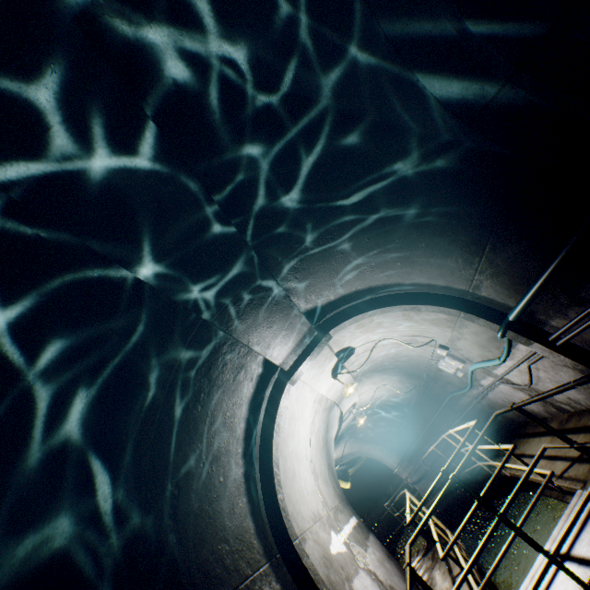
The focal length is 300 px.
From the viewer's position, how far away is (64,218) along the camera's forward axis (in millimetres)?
1673

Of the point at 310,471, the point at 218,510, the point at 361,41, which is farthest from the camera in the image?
the point at 310,471

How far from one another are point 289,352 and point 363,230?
7.14 ft

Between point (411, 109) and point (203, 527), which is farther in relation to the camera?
point (203, 527)

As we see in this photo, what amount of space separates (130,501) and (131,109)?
2.72 metres

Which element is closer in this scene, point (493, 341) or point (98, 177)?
point (98, 177)

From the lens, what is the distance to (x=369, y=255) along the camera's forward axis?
3.86 m

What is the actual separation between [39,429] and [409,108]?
3.41 m

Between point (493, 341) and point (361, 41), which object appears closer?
point (361, 41)

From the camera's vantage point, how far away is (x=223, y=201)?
2.47 metres

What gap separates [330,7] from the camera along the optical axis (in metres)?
2.04

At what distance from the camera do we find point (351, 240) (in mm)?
3535

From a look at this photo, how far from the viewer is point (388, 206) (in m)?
3.08

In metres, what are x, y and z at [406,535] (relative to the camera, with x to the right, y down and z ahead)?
(6.84, 14.79, 18.17)

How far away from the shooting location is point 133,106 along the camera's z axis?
1.64 meters

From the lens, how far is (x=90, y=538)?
1.93m

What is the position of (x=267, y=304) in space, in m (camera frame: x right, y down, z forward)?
(-0.32, 0.12, 3.51)

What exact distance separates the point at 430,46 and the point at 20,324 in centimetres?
324

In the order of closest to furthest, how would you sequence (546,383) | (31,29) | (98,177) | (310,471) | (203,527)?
1. (31,29)
2. (98,177)
3. (203,527)
4. (546,383)
5. (310,471)

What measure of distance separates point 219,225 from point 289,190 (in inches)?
29.0

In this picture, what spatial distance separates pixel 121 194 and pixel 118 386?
57.6 inches

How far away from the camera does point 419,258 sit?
12.7 ft

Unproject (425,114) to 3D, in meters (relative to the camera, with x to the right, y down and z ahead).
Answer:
(1.04, -1.43, 2.34)
